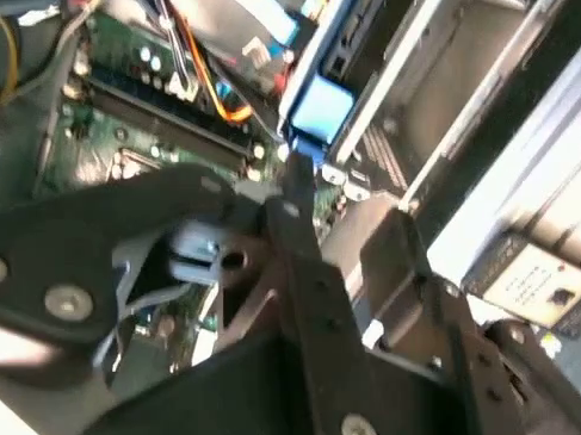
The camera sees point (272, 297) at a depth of 92mm.
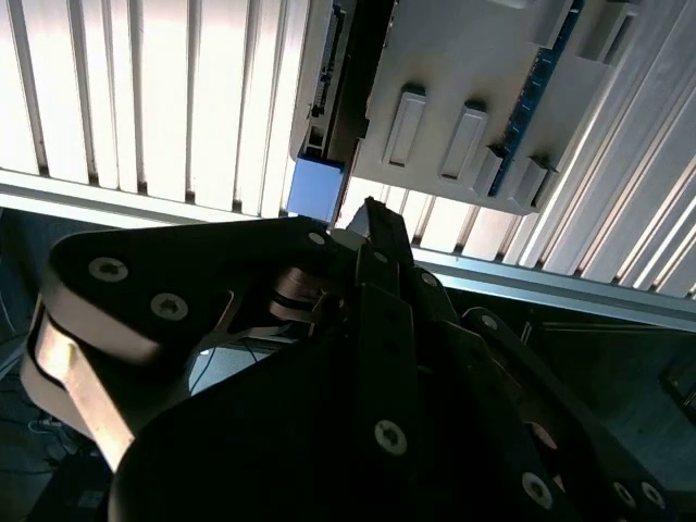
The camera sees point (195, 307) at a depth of 77mm.
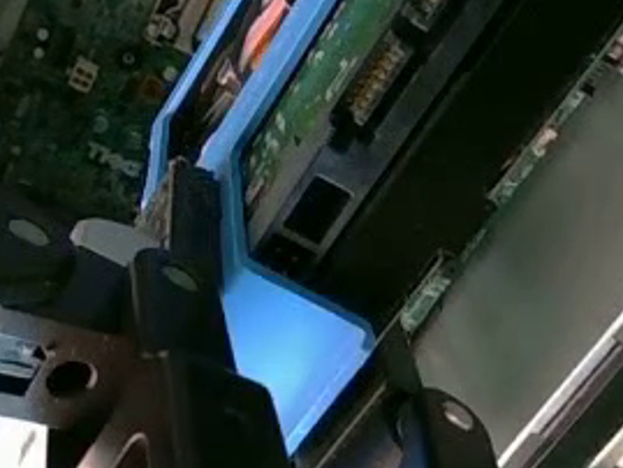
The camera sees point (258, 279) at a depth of 126mm.
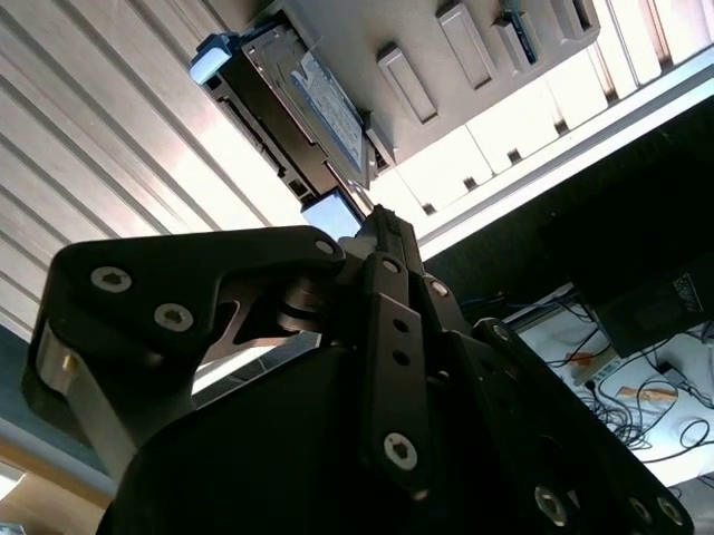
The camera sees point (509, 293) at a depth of 1337mm.
